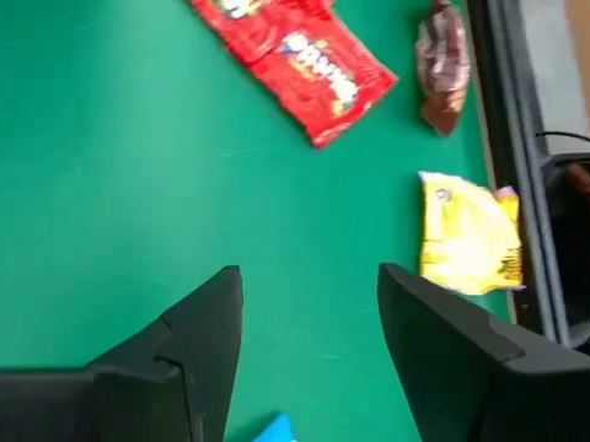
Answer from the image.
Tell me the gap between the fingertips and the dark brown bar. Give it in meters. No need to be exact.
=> about 0.21 m
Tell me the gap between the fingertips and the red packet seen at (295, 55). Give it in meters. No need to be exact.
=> about 0.17 m
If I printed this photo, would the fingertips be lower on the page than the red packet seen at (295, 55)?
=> yes
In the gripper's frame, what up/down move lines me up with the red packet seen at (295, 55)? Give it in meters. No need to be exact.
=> up by 0.06 m
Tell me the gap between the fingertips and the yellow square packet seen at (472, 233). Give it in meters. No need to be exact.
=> about 0.18 m
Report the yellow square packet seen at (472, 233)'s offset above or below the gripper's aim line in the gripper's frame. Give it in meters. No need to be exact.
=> down by 0.04 m
